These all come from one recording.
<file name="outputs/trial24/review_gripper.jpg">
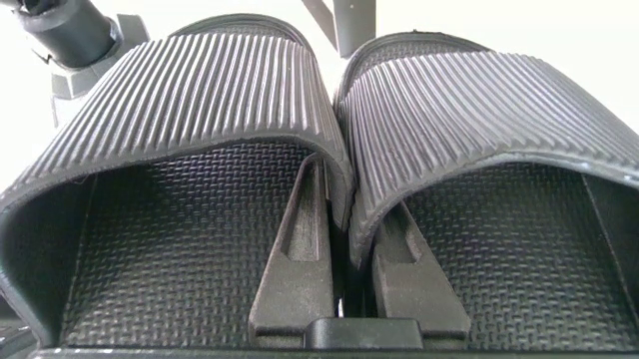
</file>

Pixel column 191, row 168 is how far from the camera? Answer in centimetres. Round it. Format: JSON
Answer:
{"result_cm": 12}
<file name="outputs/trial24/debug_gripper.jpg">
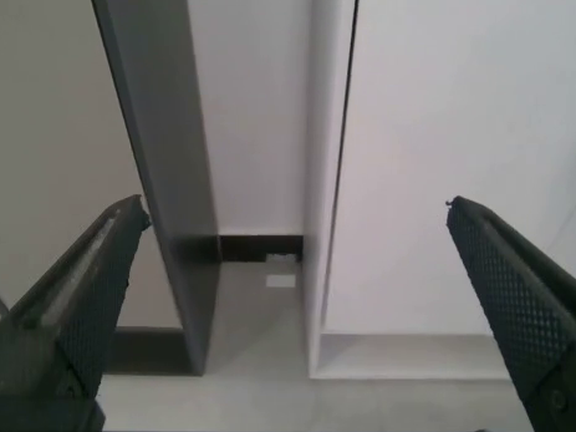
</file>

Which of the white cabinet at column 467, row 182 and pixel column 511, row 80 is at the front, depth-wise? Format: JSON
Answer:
{"result": "pixel column 511, row 80"}
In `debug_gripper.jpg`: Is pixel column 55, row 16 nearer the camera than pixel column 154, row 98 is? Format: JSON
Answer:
{"result": true}
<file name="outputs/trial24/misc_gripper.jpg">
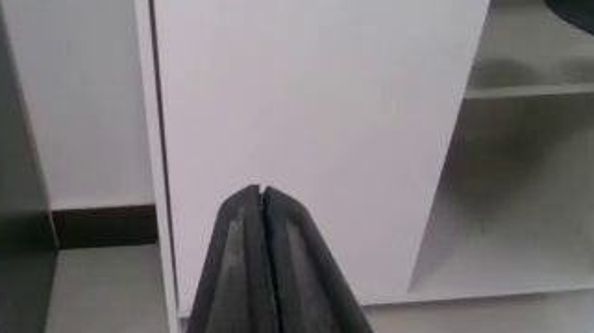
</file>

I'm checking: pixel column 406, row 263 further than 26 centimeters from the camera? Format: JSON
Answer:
{"result": true}
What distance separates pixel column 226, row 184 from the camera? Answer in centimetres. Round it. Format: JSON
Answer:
{"result_cm": 48}
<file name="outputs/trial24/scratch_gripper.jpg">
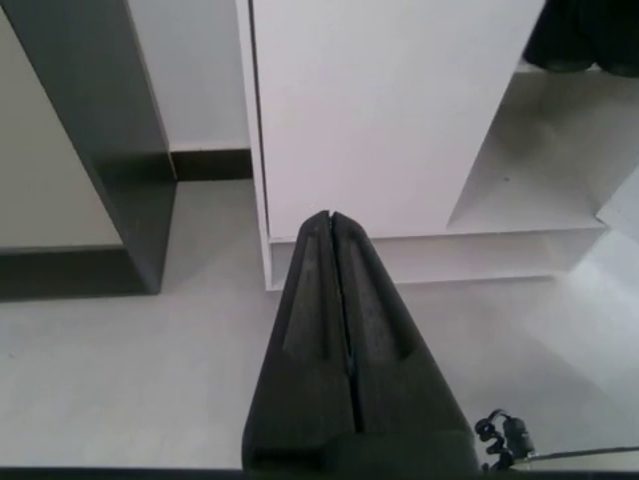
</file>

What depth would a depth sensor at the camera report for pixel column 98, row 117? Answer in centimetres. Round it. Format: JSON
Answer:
{"result_cm": 44}
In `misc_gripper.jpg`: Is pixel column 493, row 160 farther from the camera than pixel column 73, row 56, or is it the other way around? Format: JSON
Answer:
{"result": "pixel column 493, row 160"}
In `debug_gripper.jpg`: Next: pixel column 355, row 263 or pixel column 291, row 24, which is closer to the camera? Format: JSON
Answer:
{"result": "pixel column 355, row 263"}
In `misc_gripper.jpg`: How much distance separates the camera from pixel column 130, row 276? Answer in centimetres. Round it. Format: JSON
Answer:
{"result_cm": 74}
